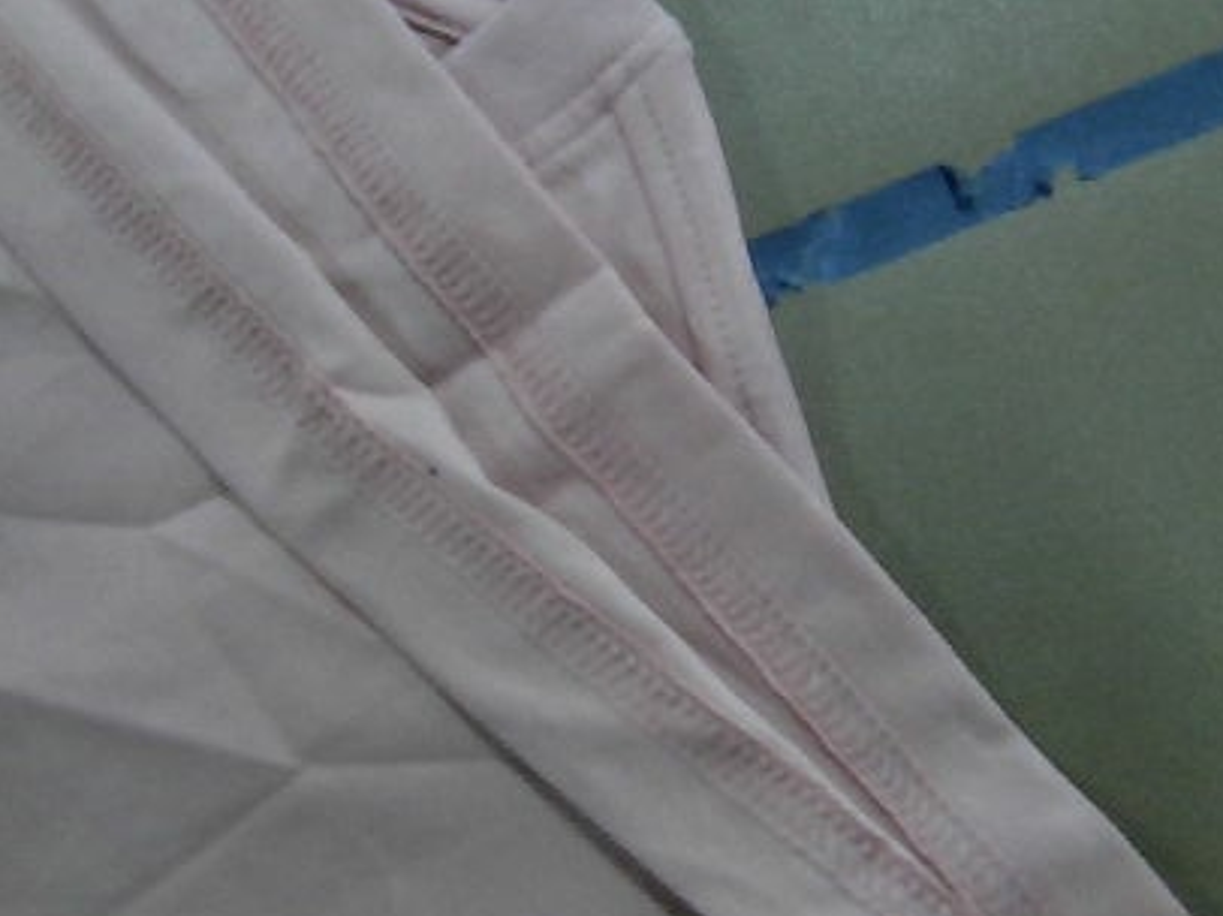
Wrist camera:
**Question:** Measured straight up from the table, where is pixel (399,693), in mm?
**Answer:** 0

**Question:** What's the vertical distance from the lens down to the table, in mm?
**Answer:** 181

